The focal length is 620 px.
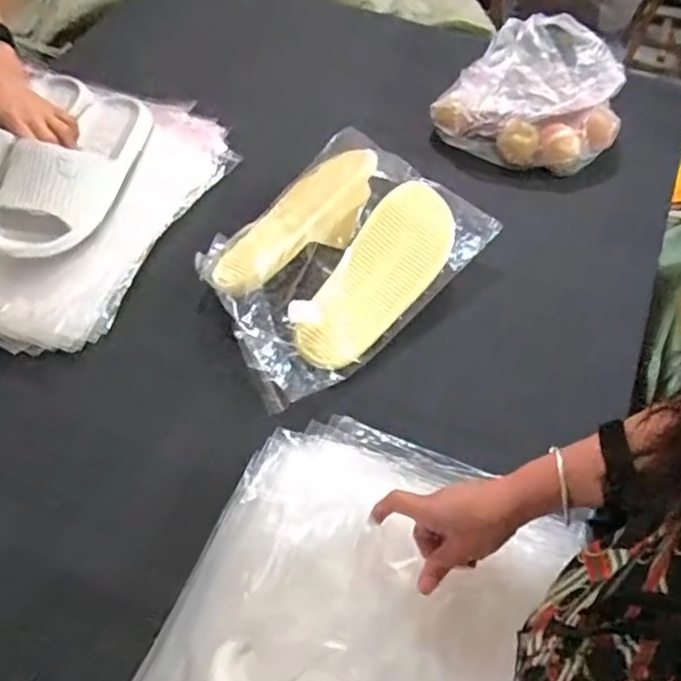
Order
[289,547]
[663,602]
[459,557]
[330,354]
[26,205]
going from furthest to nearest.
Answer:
[26,205] > [330,354] > [289,547] > [459,557] > [663,602]

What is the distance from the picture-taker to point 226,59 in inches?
54.76

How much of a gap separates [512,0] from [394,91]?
1440 millimetres

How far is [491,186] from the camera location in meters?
0.870

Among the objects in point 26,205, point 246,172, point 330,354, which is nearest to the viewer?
point 330,354

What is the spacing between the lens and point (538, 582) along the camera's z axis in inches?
21.54

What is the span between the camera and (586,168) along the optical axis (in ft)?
2.771

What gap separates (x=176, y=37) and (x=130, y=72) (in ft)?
0.443

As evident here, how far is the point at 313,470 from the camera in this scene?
620 mm

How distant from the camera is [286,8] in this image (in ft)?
4.037

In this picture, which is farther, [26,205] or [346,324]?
[26,205]

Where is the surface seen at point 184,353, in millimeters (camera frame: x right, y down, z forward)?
(-179, 17, 782)

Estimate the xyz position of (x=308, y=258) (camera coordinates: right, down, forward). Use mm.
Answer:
(-31, -97, 756)

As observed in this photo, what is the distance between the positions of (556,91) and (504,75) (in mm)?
76

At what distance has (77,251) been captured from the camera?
0.838m

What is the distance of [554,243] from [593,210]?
0.075m

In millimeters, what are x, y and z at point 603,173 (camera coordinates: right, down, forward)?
(389, -245, 857)

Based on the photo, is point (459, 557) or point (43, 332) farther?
point (43, 332)

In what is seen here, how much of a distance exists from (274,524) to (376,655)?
14.6 cm

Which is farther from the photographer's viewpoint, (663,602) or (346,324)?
(346,324)

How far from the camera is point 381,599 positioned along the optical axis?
560 mm

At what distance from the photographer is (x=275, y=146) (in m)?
1.500

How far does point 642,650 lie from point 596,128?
2.477 feet
